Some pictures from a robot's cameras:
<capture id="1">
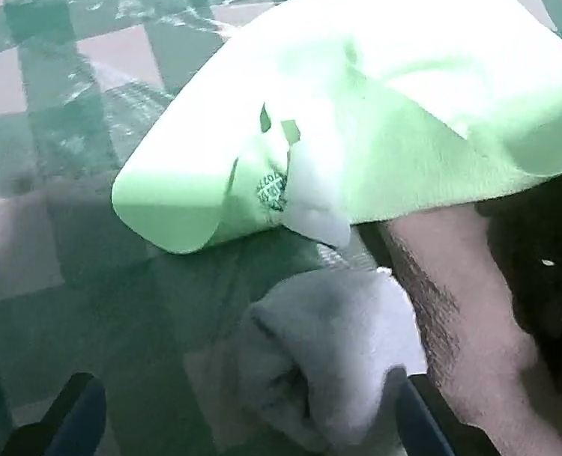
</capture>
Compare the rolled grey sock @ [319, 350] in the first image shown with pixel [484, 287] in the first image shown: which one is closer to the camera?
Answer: The rolled grey sock @ [319, 350] in the first image shown
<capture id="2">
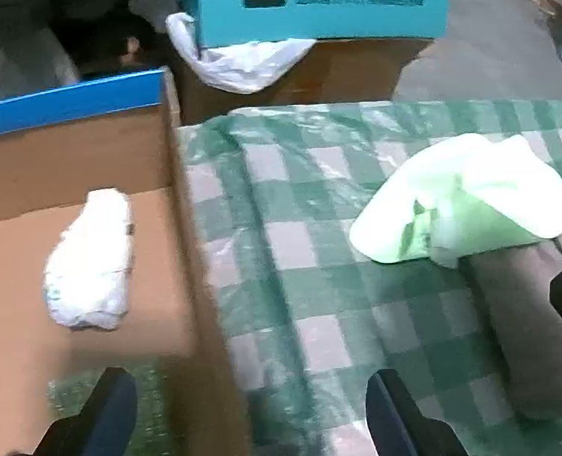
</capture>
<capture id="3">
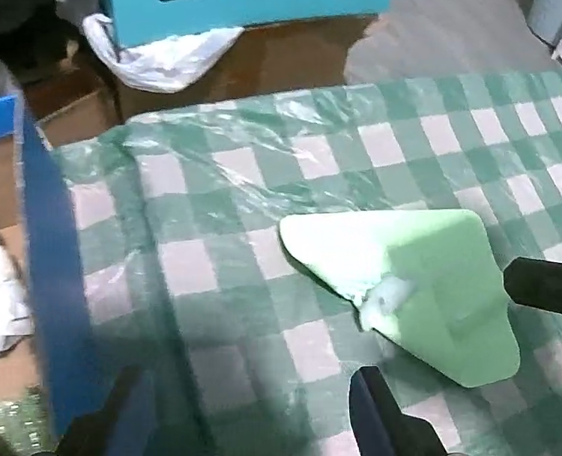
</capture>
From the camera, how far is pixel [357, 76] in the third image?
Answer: 953 millimetres
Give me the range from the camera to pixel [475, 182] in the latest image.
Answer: 358 millimetres
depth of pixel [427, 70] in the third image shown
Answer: 996 millimetres
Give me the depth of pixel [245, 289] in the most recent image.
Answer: 276 millimetres
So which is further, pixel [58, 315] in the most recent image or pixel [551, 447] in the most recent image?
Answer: Pixel [551, 447] in the most recent image
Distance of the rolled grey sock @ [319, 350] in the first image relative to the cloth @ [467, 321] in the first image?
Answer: 52 millimetres
